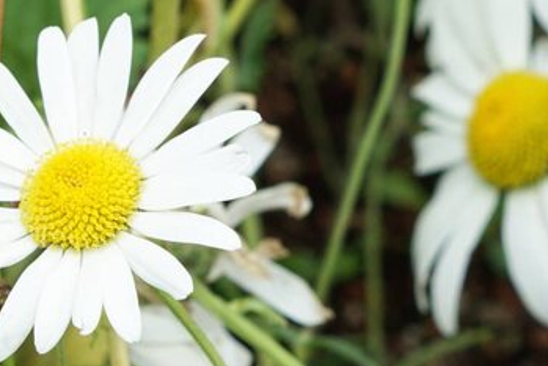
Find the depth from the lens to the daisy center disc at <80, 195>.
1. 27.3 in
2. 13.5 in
2.
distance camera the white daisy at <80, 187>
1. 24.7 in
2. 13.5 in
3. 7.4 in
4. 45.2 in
2.
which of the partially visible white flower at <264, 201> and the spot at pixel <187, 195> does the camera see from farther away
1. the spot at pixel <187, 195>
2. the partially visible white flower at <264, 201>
2.
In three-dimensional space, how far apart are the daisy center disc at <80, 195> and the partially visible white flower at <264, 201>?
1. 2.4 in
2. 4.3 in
2.
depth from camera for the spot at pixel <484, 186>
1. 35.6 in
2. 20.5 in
2.
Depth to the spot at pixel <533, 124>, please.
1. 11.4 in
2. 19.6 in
2.
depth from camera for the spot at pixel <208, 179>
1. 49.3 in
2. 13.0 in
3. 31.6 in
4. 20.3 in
2.
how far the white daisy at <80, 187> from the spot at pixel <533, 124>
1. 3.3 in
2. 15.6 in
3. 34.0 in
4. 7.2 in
4.
